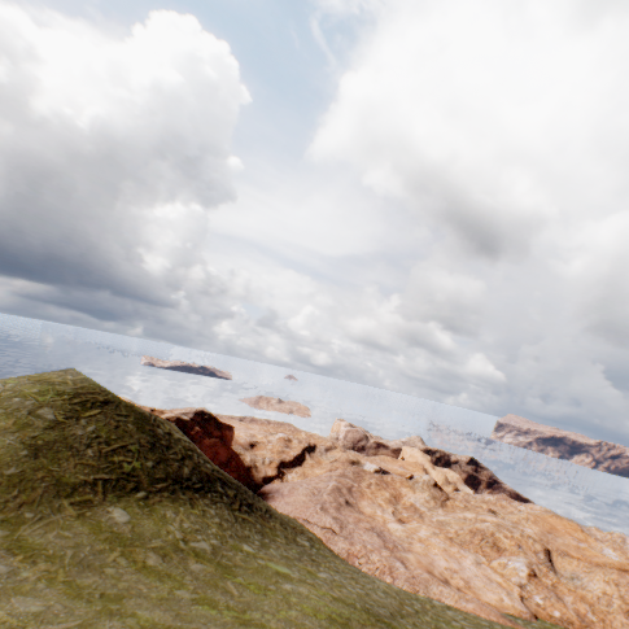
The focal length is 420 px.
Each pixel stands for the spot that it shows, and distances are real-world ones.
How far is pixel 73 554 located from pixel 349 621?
36.5ft

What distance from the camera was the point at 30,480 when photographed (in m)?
19.1

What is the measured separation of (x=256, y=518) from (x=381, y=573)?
10201 millimetres

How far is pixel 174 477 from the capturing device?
2449 cm

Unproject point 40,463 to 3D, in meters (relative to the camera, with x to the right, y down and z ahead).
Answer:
(-12.71, 7.31, 20.20)

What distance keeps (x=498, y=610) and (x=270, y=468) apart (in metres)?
35.6

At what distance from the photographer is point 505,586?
3084 cm

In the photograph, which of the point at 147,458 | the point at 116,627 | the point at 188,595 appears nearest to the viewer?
the point at 116,627

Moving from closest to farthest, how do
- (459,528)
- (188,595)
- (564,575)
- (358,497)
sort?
(188,595), (564,575), (459,528), (358,497)

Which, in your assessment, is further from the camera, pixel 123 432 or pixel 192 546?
pixel 123 432

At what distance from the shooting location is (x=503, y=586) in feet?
101

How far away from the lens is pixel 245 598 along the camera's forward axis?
1593cm

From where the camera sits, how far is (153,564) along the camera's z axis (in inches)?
666

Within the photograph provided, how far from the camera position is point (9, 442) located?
20.5m

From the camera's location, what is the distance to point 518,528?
46.0m

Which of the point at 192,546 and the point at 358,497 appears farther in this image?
the point at 358,497

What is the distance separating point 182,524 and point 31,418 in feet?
31.3

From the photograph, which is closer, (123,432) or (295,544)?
(123,432)

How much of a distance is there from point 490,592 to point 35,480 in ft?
104

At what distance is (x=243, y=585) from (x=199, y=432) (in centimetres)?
2745

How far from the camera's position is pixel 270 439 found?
2761 inches

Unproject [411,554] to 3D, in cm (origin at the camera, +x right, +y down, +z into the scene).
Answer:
(823, 2051, 3223)

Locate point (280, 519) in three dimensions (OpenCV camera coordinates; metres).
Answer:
(-2.50, 16.29, 31.05)
